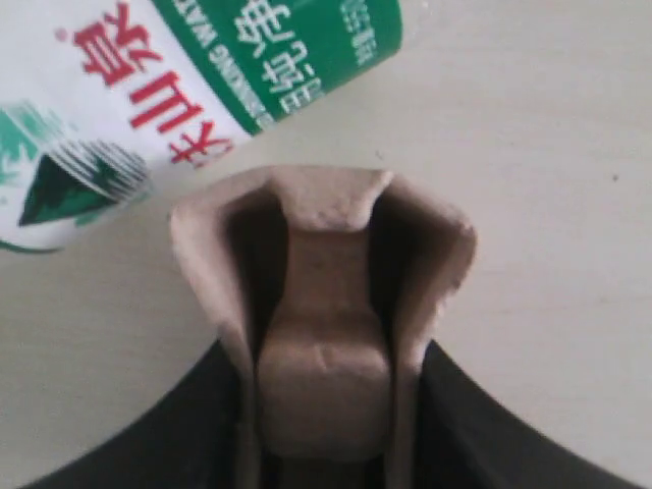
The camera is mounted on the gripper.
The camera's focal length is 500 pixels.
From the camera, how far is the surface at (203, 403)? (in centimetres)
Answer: 8.1
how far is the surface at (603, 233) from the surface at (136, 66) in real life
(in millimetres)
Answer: 122
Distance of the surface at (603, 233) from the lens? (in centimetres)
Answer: 13.7
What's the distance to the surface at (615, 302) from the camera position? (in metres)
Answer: 0.137
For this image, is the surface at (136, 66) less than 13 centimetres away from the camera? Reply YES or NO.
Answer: YES
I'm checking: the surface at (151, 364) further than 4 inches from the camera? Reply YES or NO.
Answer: YES
